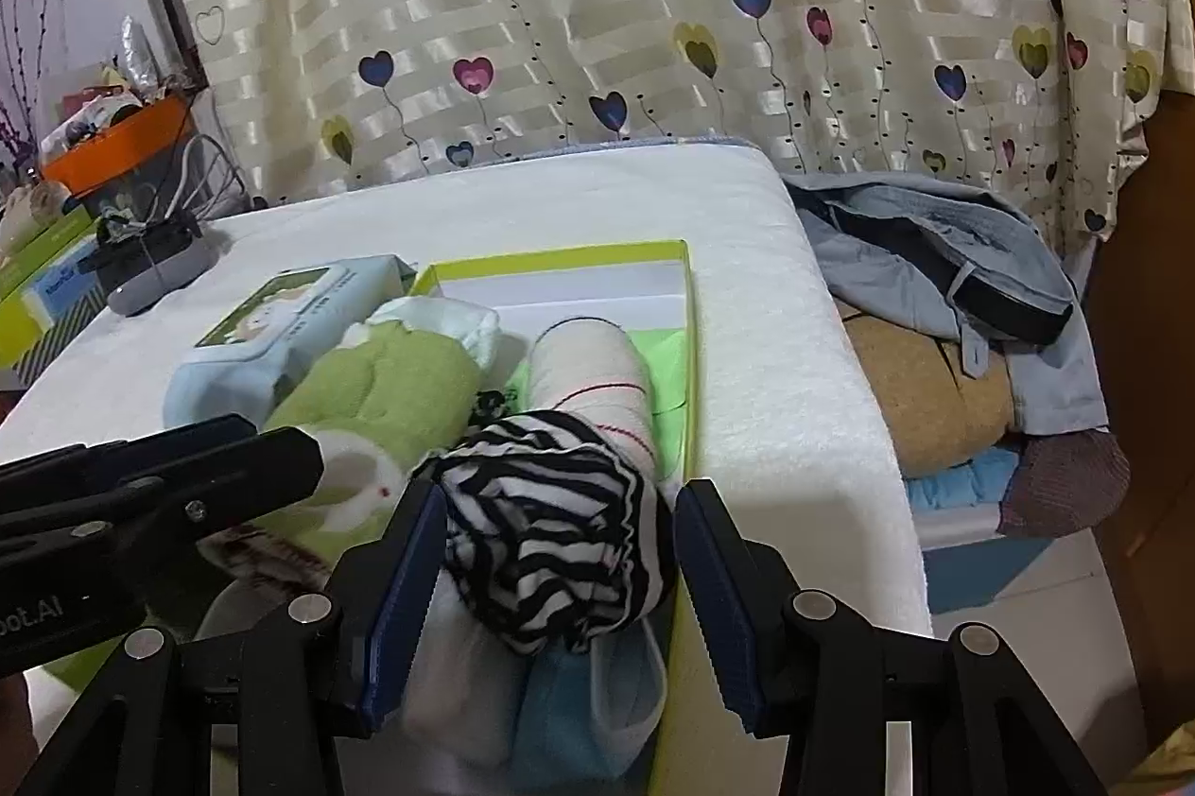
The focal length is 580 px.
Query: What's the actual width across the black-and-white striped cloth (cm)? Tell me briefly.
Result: 6.0 centimetres
